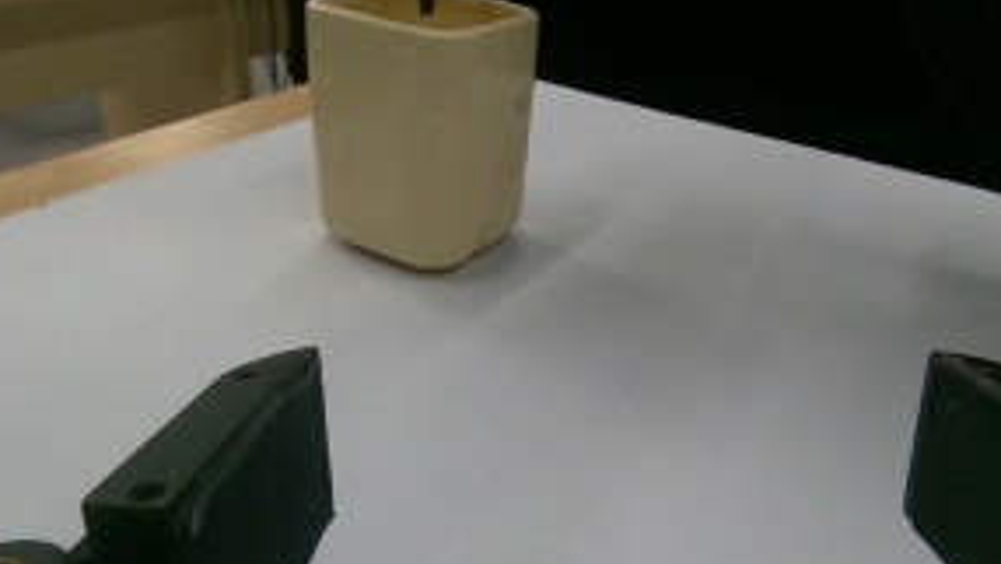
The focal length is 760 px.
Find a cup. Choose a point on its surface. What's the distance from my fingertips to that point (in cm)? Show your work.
Where the fingertips would meet: pixel (611, 428), depth ≈ 11.2 cm
Cup: pixel (421, 78), depth ≈ 30.8 cm
Ahead = object depth − fingertip depth = 30.8 − 11.2 = 19.6 cm
Right of the fingertips ≈ -5.8 cm
Down from the fingertips ≈ -13.1 cm
Distance = √(ahead² + right² + down²) = √(19.6² + (-5.8)² + (-13.1)²) = 24.3 cm
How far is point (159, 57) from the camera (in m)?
1.639
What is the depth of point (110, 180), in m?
0.441
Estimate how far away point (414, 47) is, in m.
0.301
